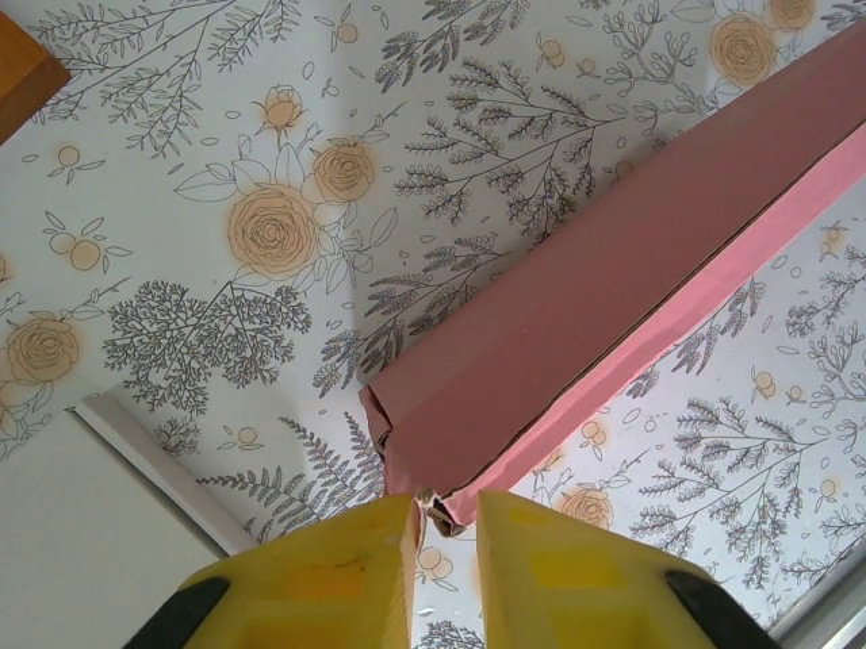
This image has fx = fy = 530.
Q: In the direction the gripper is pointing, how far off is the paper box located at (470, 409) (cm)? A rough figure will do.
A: 4
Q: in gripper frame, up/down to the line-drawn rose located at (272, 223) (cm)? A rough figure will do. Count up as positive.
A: +1
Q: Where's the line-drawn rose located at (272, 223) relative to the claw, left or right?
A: left
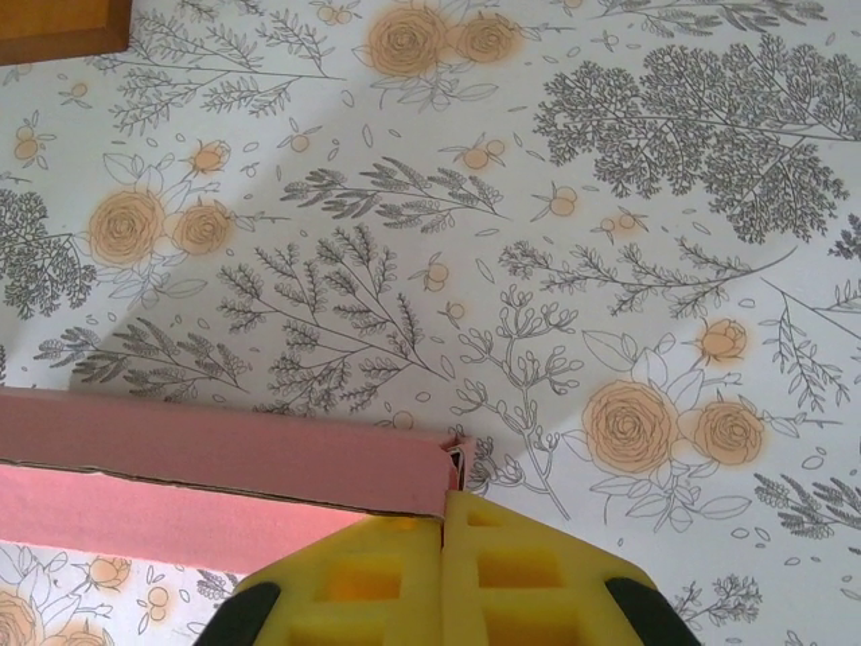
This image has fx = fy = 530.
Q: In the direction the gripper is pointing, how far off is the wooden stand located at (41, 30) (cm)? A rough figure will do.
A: 24
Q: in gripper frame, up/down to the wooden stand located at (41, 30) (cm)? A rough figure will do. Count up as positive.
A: +10
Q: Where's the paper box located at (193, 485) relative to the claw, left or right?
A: left
